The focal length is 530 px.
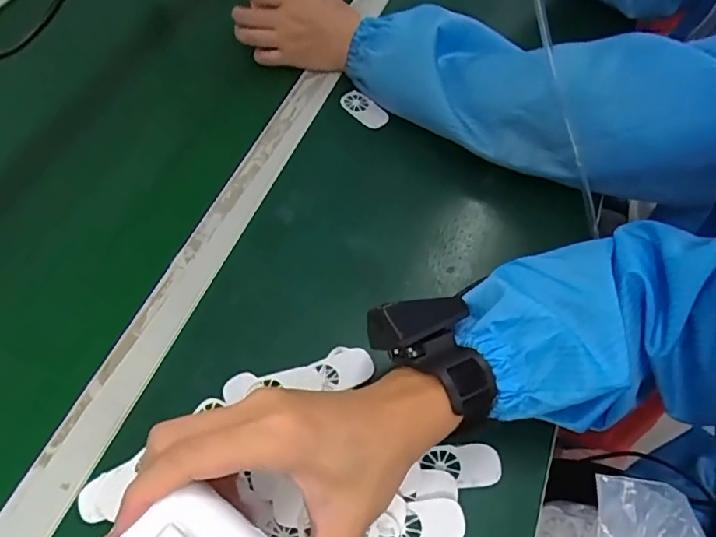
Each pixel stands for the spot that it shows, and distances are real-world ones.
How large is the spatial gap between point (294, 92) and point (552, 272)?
0.35m

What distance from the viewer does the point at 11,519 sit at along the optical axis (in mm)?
354

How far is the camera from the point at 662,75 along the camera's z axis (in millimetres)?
390

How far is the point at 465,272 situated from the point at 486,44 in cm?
25.5

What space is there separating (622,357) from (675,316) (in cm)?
4.6

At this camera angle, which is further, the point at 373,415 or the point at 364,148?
the point at 364,148

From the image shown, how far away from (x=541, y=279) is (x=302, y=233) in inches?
8.55

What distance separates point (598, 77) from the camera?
42.7 cm

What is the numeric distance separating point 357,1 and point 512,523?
71.0 cm

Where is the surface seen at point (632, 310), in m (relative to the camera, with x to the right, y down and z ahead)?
(0.187, 0.029, 0.358)

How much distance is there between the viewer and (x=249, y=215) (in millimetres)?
485

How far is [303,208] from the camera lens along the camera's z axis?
49.7 cm

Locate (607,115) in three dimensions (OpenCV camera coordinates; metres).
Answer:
(0.199, -0.122, 0.420)

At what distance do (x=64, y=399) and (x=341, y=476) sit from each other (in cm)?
78.5

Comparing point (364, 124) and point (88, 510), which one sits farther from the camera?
point (364, 124)

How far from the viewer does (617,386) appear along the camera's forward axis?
1.075 ft

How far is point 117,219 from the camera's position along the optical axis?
859 millimetres

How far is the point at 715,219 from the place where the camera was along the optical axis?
0.51m

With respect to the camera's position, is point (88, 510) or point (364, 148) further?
point (364, 148)

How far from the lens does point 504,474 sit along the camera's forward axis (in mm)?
369

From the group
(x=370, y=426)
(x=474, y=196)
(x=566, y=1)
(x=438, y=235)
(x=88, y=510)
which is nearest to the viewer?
(x=370, y=426)

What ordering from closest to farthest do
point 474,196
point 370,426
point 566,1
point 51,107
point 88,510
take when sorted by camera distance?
point 370,426
point 88,510
point 474,196
point 566,1
point 51,107

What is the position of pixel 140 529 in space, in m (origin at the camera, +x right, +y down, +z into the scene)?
(-0.098, 0.118, 0.237)
